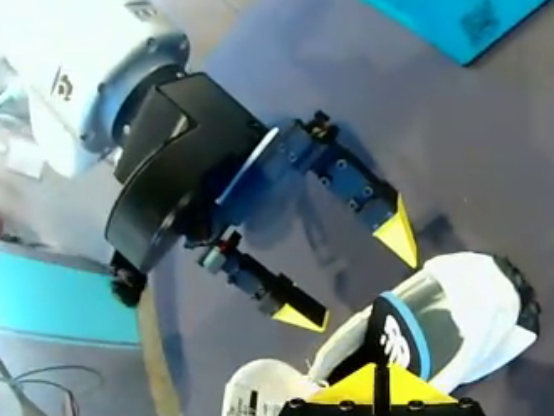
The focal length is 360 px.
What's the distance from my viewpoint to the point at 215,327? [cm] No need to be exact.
49 centimeters
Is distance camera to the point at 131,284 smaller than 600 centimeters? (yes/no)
Yes
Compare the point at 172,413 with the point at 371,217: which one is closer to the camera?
The point at 371,217
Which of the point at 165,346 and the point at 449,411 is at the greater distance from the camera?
The point at 165,346
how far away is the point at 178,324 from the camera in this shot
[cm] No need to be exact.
57 centimeters
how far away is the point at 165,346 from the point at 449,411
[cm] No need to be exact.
61 centimeters
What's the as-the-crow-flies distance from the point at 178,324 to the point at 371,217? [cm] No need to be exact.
48 centimeters
